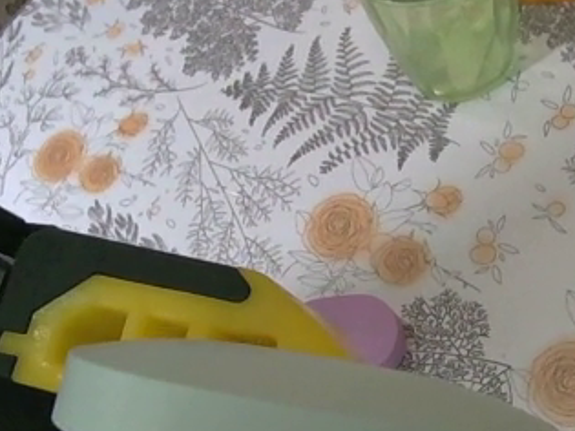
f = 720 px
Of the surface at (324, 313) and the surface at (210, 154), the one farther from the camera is the surface at (210, 154).
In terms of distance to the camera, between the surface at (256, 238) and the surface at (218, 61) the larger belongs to the surface at (218, 61).
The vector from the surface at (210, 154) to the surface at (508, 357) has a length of 22.3 centimetres.
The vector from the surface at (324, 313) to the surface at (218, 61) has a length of 21.9 centimetres.
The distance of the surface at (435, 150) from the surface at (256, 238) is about 11.1 centimetres.
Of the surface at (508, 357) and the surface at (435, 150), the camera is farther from the surface at (435, 150).
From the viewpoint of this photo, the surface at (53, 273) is 12.1 centimetres away.
